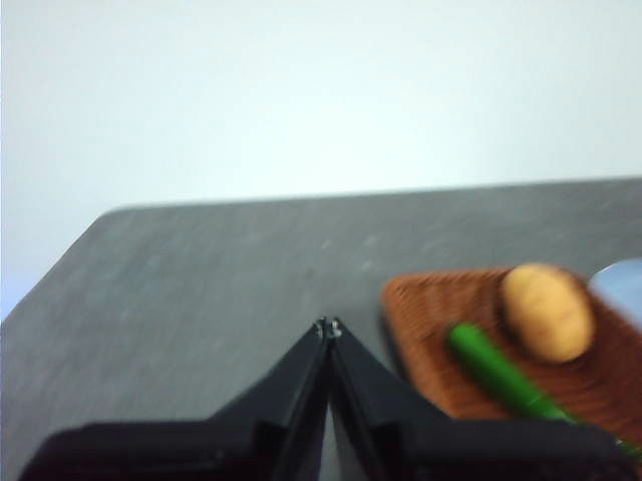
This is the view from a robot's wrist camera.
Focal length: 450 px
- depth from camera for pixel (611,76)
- 0.788 m
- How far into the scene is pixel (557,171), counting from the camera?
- 0.867 m
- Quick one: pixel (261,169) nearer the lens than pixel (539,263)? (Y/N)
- N
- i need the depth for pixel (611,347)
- 0.379 m
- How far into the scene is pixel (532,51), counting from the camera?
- 0.750 m
